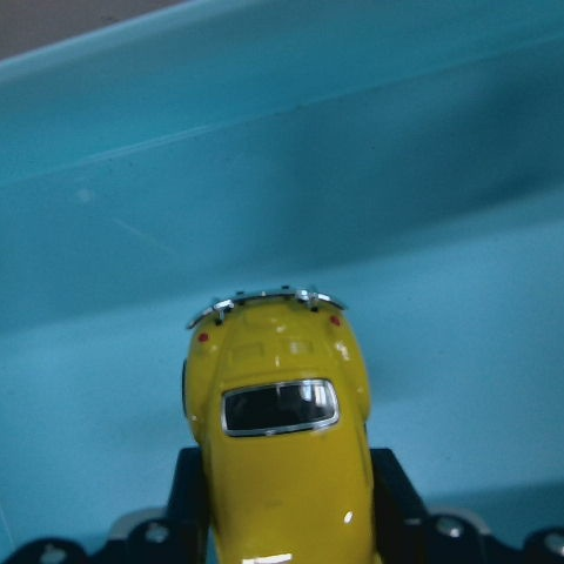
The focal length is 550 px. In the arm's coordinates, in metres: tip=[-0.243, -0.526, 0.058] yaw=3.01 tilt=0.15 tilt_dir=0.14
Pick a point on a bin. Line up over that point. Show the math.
Bin: at (405, 158)
Going straight down, the gripper lands at: (296, 404)
Offset right in the image ≈ 0.039 m
Offset up in the image ≈ 0.095 m
Image right, in the arm's axes = (cos(yaw), sin(yaw)) = (cos(3.01), sin(3.01)) = (-0.991, 0.131)
Image up, in the arm's axes = (-sin(yaw), cos(yaw)) = (-0.131, -0.991)
Move = offset right · image right + offset up · image up = 0.039 · (-0.991, 0.131) + 0.095 · (-0.131, -0.991) = (-0.051, -0.089) m
New position = tip + move = (-0.243, -0.526) + (-0.051, -0.089) = (-0.294, -0.615) m
Length of the move = √((-0.051)² + (-0.089)²) = 0.103 m
Lined up already (within 0.02 m)? 0.103 ≥ 0.02, so no
